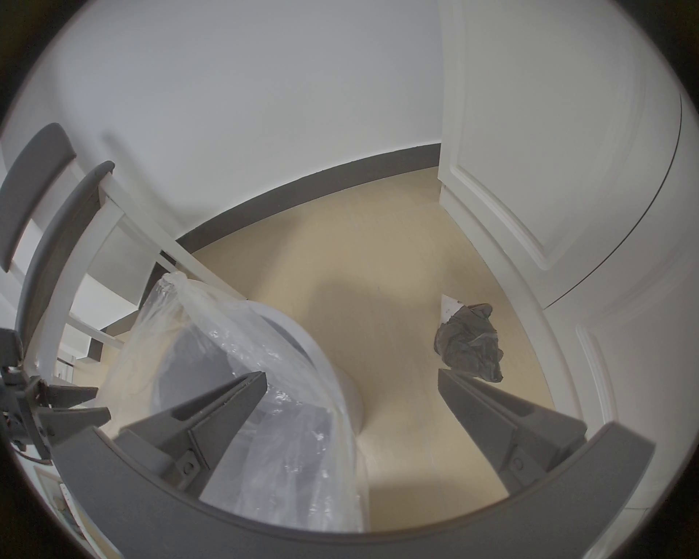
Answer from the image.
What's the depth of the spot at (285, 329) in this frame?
143 mm
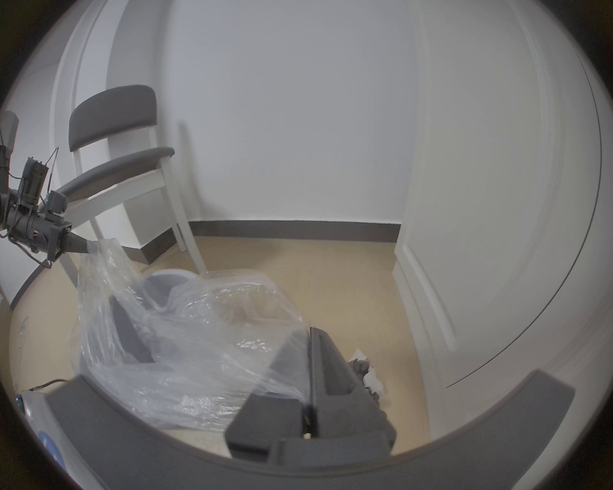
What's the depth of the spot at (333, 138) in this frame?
518 mm
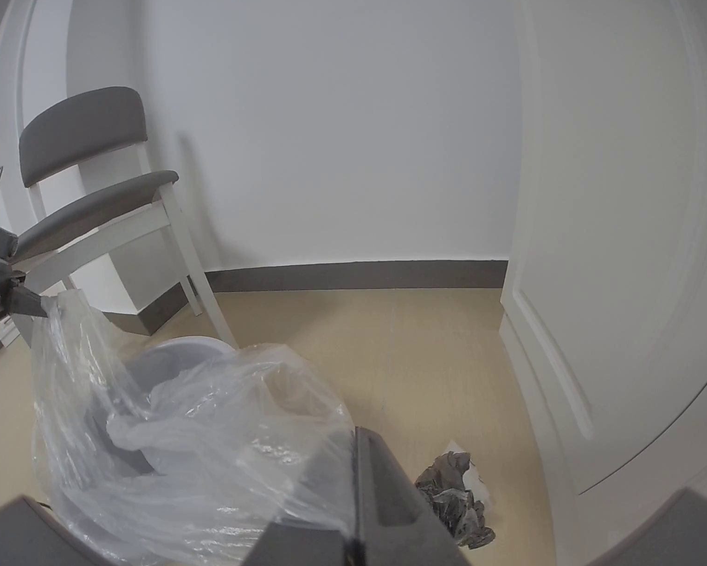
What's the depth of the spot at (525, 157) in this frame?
320 mm
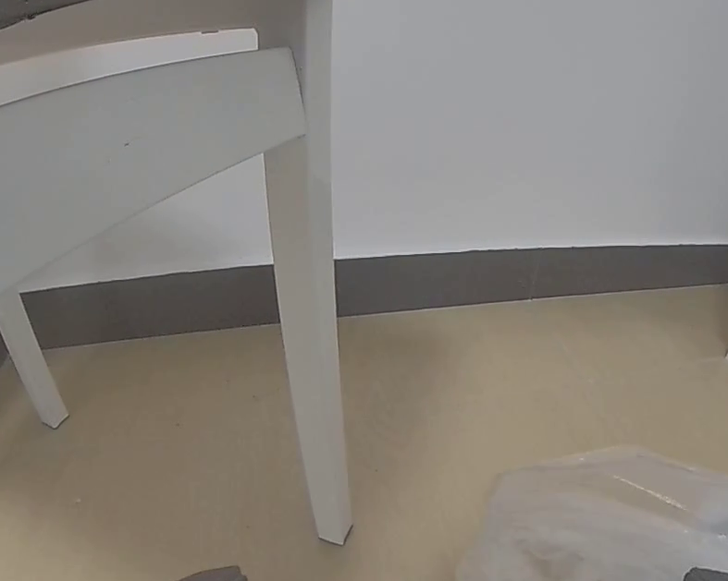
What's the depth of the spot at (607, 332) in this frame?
667 mm
